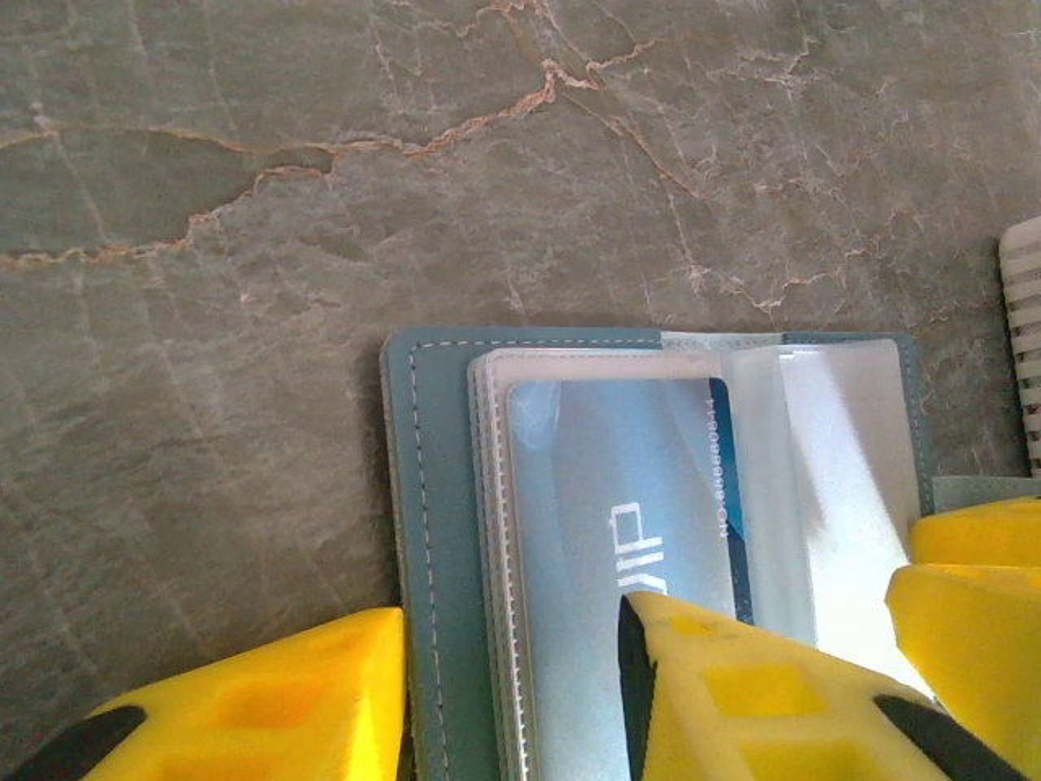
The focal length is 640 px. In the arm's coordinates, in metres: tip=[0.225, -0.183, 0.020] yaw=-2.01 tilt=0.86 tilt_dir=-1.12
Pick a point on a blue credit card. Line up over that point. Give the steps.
Blue credit card: at (627, 503)
Going straight down, the gripper lands at: (509, 626)
Offset right in the picture ~ 0.023 m
Offset up in the picture ~ 0.017 m
Picture right, in the arm's axes = (cos(yaw), sin(yaw)) = (cos(-2.01), sin(-2.01)) = (-0.425, -0.905)
Picture up, in the arm's axes = (-sin(yaw), cos(yaw)) = (0.905, -0.425)
Move = offset right * picture right + offset up * picture up = 0.023 * (-0.425, -0.905) + 0.017 * (0.905, -0.425) = (0.006, -0.028) m
Goal = tip + move = (0.225, -0.183) + (0.006, -0.028) = (0.231, -0.211) m
Length of the move = sqrt(0.006**2 + (-0.028)**2) = 0.029 m
Lined up before moving (within 0.02 m)? 0.029 >= 0.02, so no
